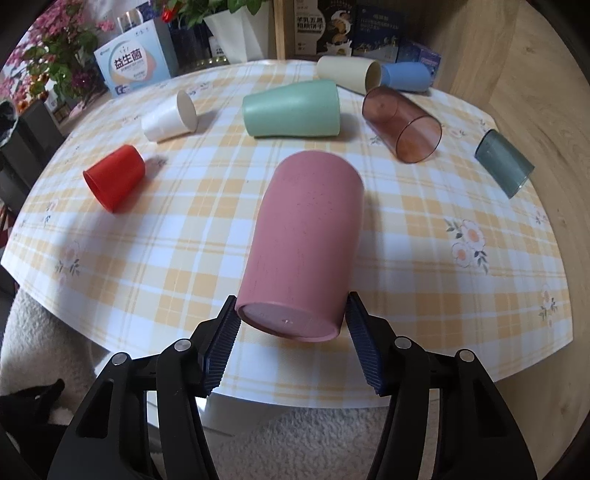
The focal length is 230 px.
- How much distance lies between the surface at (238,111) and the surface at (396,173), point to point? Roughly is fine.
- 24 centimetres
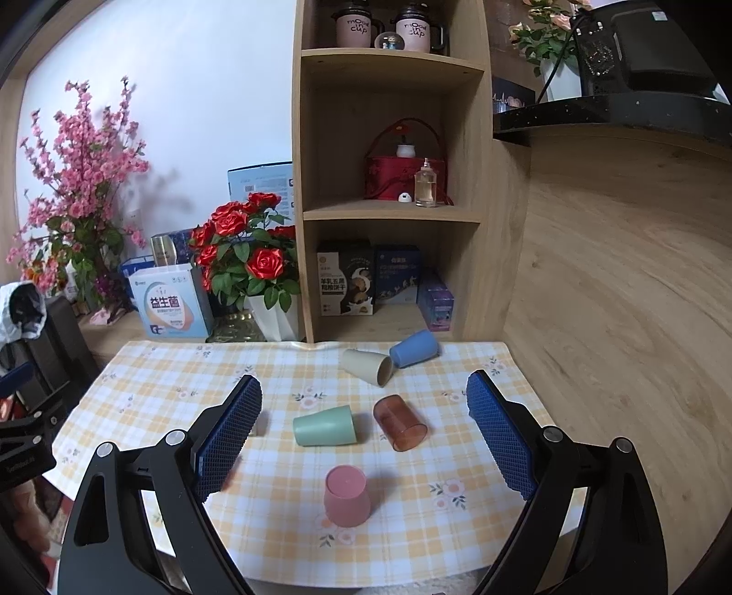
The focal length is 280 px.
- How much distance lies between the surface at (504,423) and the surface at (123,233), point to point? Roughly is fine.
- 137 centimetres
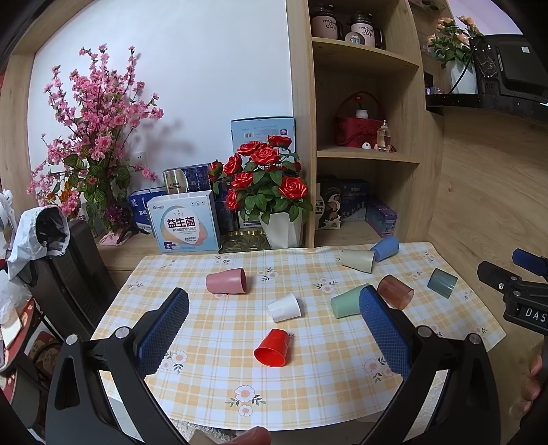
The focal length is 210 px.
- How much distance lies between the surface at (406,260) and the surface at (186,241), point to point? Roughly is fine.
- 87 centimetres
